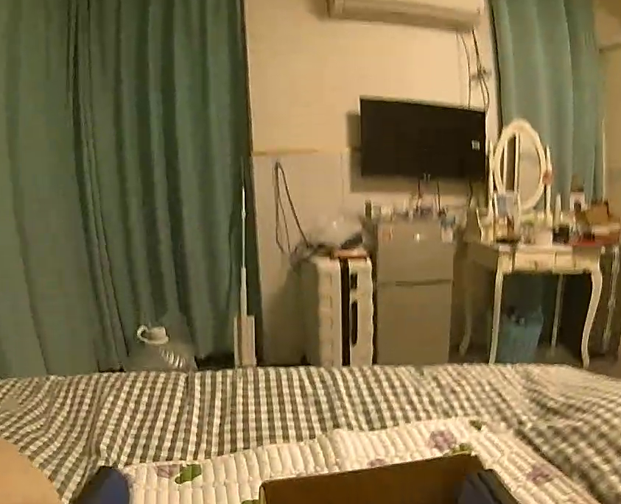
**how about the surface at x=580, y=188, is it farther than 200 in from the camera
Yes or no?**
No

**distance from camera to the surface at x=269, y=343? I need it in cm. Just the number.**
246.5

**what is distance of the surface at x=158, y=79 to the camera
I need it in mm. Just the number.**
2257

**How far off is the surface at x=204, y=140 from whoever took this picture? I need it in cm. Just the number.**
234.8

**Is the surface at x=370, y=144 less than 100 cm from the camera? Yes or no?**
No

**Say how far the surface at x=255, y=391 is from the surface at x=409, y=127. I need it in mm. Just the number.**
1993

